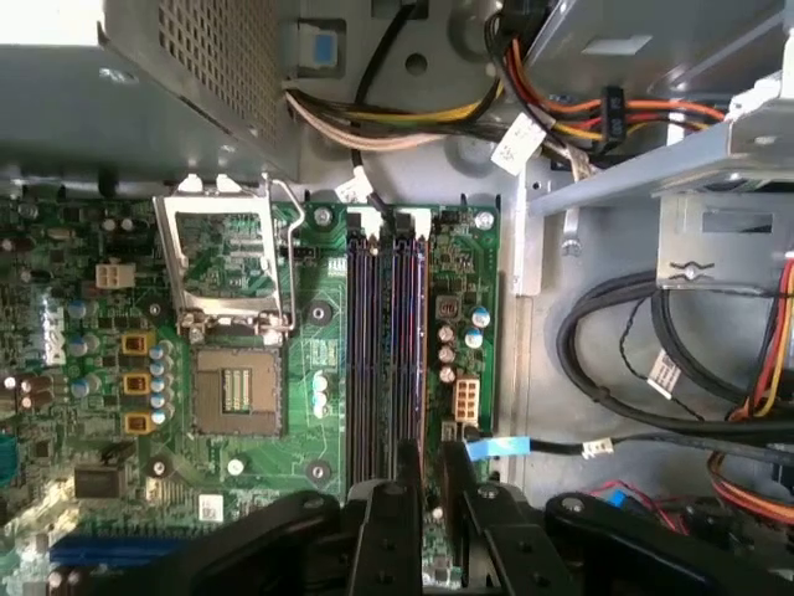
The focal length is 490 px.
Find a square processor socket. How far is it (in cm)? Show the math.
Location: (236, 381)
Edges: (194, 392), (281, 392)
Size in pixels = 281 - 194 = 87 px
Physical size: about 4.0 cm
Depth = focal length * physical size / size in pixels = 490 * 4.0 / 87 = 22.5 cm
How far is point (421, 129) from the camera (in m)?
0.218
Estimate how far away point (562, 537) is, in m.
0.099
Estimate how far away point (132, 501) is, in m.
0.232
